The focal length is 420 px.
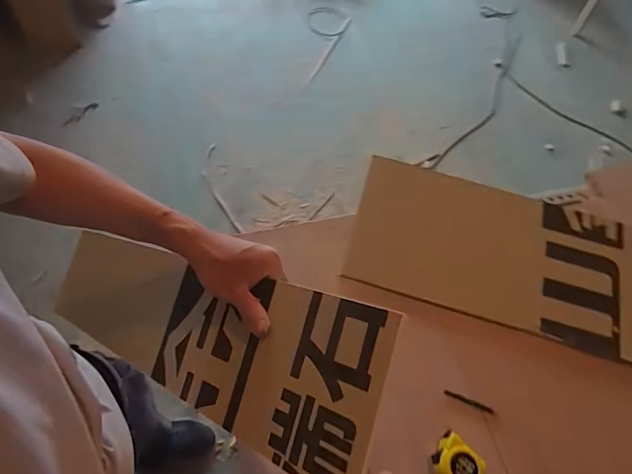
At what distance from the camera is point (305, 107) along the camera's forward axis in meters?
1.810

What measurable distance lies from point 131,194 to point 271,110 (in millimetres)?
1433

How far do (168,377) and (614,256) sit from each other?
828 mm

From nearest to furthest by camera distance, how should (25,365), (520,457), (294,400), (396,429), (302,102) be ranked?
(25,365), (294,400), (396,429), (520,457), (302,102)

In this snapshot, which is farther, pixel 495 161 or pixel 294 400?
pixel 495 161

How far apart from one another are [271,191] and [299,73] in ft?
2.011

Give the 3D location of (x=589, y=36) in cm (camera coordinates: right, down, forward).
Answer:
(140.3, -103.5, 226.7)

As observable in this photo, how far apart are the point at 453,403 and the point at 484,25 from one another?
2.237m

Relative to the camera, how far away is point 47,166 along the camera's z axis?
1.352ft

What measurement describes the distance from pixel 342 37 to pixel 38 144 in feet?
6.141

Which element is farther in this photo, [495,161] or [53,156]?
[495,161]

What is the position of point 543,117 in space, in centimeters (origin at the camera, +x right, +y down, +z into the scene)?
(95.7, -50.7, 184.9)

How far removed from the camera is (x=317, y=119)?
1.791 metres

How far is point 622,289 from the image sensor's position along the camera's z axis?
809 mm

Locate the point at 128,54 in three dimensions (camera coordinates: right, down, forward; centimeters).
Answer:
(-79.4, -76.6, 174.9)

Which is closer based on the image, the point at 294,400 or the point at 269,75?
the point at 294,400

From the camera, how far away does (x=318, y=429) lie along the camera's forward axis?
35.7 centimetres

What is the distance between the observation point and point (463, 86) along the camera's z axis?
2.024m

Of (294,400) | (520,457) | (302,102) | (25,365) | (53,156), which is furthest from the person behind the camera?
(302,102)

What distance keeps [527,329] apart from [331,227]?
393mm

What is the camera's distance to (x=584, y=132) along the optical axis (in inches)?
74.69

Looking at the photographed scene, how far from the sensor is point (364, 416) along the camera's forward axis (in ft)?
1.108

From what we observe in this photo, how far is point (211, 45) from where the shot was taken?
1831mm
